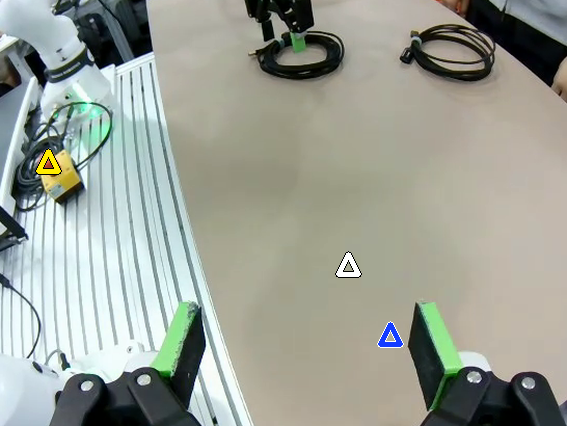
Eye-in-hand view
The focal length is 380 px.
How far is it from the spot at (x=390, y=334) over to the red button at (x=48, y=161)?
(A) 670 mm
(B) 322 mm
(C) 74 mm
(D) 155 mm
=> (A)
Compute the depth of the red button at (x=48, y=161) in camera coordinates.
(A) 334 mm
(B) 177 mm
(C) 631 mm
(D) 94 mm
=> (C)
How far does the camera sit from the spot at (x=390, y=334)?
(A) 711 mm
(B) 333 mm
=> (B)
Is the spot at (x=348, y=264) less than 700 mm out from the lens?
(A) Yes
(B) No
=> (A)
